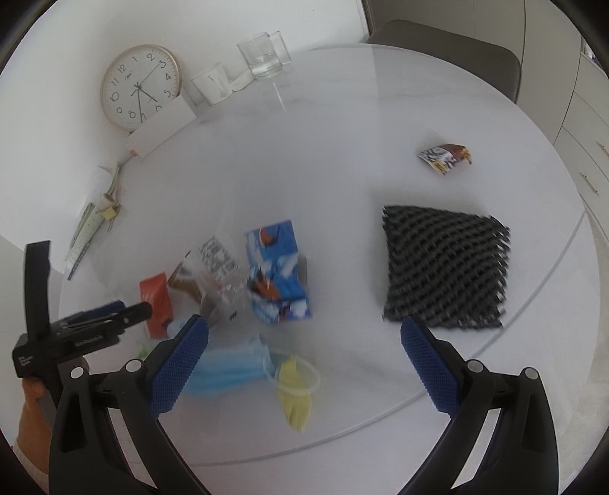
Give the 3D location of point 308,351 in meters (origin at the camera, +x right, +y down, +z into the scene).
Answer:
(0.005, 0.090, 0.197)

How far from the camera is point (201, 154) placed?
1.285 feet

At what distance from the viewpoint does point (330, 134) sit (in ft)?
1.013

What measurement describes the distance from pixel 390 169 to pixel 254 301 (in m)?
0.210

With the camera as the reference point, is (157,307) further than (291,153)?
No

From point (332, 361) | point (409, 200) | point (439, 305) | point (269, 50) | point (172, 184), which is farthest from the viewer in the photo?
point (269, 50)

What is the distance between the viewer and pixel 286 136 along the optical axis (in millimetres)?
336

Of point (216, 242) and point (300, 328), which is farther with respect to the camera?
point (216, 242)

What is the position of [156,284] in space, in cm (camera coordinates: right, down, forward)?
(-18.8, 4.3, 25.6)

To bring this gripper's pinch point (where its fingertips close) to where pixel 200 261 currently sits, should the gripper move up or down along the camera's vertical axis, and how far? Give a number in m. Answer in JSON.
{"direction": "up", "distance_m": 0.025}

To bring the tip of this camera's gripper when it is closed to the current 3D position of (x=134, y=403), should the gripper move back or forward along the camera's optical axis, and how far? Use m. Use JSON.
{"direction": "back", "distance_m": 0.085}

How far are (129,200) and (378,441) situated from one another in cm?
61.9

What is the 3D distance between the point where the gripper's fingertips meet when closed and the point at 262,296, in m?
0.075

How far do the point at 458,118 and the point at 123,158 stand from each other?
88.2 cm

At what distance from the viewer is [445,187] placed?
0.223 meters

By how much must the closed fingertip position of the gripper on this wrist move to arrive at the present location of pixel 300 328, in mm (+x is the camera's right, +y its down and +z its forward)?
(-4, 35, 79)

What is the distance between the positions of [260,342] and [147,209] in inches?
13.79

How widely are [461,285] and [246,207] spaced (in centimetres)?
25.6

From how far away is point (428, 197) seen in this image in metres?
0.225

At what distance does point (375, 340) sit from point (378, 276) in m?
0.059

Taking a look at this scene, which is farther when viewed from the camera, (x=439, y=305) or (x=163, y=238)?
(x=163, y=238)

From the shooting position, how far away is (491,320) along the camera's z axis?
0.145 m

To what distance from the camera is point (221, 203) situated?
1.020 ft

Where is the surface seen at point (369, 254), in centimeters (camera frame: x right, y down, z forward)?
(6.3, 0.3, 22.0)

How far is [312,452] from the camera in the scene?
0.504 feet

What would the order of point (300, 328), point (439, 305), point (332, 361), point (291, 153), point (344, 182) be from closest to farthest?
point (439, 305) → point (332, 361) → point (300, 328) → point (344, 182) → point (291, 153)

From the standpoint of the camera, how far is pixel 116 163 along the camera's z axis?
550 millimetres
